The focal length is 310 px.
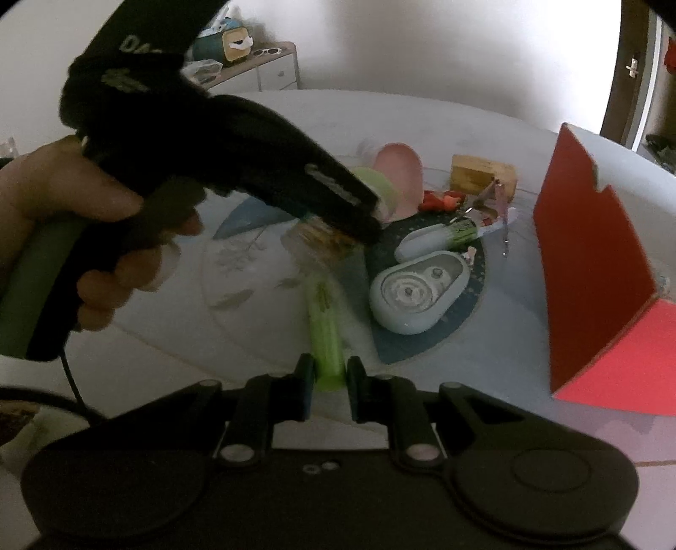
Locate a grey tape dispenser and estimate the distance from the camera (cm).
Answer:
(416, 296), 20.0 cm

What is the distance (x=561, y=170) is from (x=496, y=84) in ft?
3.192

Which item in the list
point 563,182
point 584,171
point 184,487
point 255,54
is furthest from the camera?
point 255,54

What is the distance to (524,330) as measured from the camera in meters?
0.196

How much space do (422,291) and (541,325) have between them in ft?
0.322

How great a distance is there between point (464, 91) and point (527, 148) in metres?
0.738

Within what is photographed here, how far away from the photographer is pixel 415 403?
0.080 m

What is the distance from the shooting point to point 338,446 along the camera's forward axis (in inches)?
6.39

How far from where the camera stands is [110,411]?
0.556 feet

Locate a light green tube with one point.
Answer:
(324, 334)

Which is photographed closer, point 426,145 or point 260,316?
point 260,316

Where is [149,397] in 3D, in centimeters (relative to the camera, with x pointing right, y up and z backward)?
(-12.6, -7.0, -17.9)

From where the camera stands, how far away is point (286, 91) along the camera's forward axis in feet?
1.726

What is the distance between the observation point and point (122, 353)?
7.85 inches

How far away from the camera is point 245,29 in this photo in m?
0.751

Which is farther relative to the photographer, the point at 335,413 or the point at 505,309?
the point at 505,309

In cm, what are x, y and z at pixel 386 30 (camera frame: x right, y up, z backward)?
(17.5, 89.7, -79.3)

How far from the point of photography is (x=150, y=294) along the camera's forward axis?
9.14 inches

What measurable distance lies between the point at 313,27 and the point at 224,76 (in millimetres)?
450
